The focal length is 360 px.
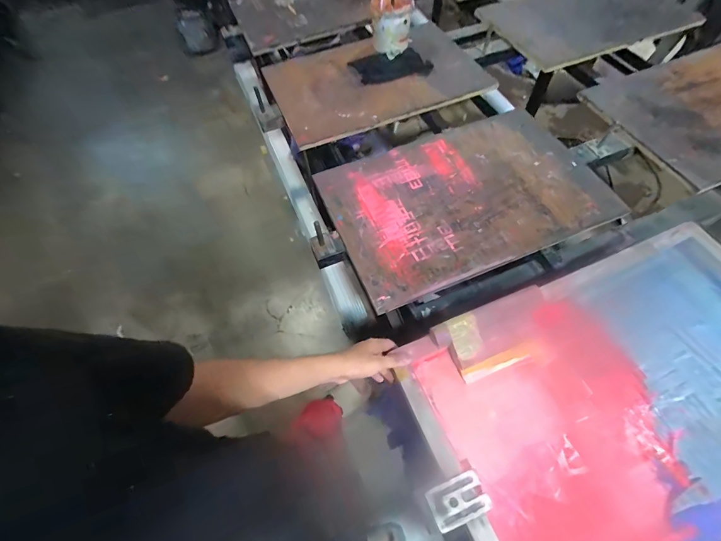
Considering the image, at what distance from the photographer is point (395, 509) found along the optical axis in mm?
1313

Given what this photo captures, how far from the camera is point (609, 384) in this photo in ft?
1.94

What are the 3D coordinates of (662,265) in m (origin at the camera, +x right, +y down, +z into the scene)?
(0.556, -0.010, 0.656)

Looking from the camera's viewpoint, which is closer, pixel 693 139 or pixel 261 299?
pixel 693 139

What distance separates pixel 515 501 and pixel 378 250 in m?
0.48

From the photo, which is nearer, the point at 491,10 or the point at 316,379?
the point at 316,379

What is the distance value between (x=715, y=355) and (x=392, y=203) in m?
0.64

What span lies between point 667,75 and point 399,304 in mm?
1077

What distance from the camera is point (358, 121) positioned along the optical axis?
100.7 centimetres

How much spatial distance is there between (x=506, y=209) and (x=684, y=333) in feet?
1.27

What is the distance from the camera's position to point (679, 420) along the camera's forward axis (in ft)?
1.85

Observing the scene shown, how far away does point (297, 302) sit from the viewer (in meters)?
1.70

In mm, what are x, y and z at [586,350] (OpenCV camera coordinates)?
(387, 138, 610)

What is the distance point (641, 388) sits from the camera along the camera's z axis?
1.924ft

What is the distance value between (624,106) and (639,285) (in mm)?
647

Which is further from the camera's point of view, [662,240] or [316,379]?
[662,240]

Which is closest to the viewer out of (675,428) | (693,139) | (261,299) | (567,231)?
(675,428)

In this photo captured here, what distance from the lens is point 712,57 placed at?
1025mm

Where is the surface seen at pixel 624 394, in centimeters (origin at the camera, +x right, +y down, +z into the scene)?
(43.3, 20.3, 58.4)

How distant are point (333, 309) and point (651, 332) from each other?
1235 mm

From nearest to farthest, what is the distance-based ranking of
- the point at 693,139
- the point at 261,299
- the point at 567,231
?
the point at 567,231, the point at 693,139, the point at 261,299

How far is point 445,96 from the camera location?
106.4 cm

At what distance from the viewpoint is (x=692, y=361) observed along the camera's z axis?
1.969ft
